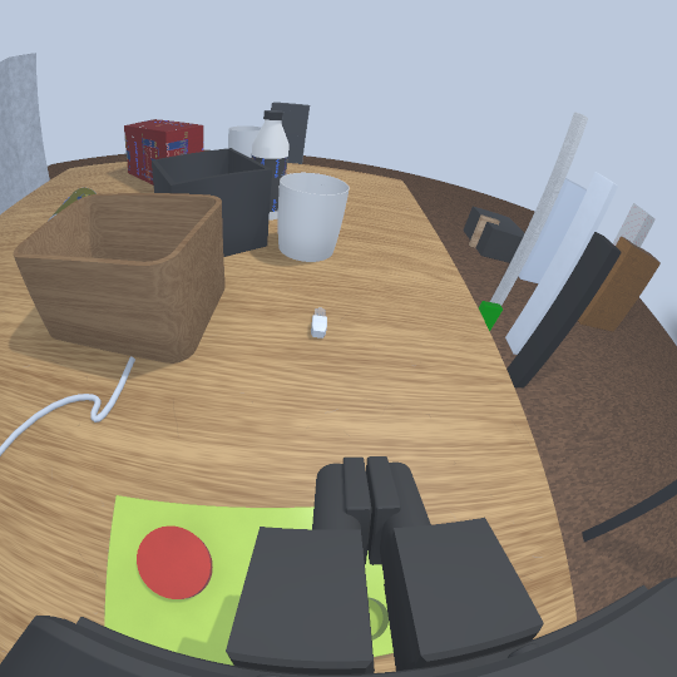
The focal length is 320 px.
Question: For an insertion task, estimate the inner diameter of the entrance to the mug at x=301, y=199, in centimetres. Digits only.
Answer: 9

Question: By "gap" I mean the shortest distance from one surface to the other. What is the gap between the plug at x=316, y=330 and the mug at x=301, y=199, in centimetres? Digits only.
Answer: 11

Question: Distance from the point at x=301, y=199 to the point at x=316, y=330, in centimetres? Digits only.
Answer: 16

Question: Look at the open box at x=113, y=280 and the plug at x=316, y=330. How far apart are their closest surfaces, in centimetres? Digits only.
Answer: 11

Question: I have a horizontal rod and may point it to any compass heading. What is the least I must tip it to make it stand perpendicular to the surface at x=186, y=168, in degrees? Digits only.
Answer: 0

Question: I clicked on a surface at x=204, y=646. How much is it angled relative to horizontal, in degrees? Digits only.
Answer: 0

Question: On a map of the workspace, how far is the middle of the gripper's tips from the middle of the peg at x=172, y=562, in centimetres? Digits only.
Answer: 9

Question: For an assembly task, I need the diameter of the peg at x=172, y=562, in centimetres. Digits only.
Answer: 5

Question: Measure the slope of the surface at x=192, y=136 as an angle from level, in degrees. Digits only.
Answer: 90

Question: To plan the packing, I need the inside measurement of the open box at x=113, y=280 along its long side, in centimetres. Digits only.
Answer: 19

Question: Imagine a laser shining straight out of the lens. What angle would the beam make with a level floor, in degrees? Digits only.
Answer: 44

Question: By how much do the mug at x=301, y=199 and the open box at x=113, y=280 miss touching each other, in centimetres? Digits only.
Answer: 10

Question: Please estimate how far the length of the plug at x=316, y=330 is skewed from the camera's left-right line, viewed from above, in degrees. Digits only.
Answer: 90

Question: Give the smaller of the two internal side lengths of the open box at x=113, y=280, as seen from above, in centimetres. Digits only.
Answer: 13

